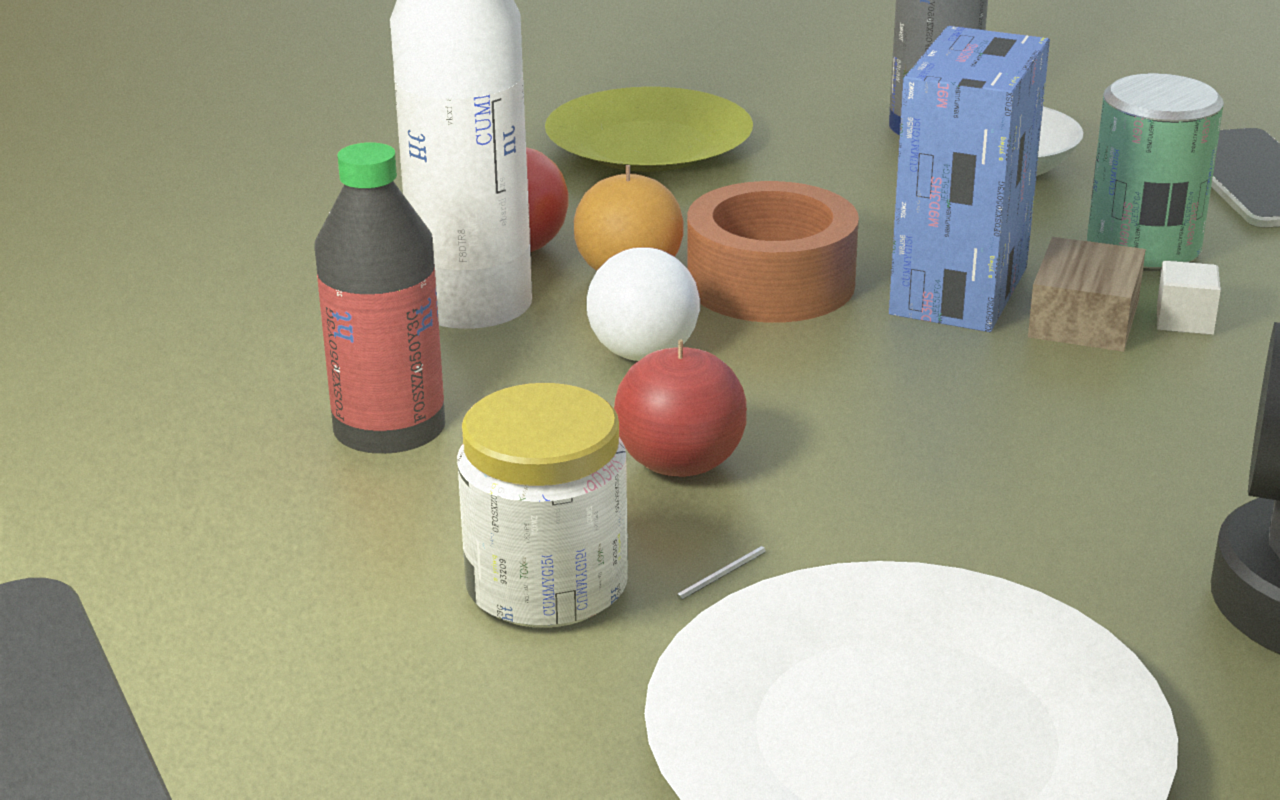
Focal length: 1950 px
point x=672, y=297 z-depth (cm): 112.2
shallower of the phone at pixel x=1249, y=175 and point x=1249, y=507: point x=1249, y=507
d_depth(point x=811, y=158, the bottle at pixel x=379, y=310) (cm): 39.8
distant one of the jar at pixel x=543, y=504, the plate at pixel x=649, y=127: plate
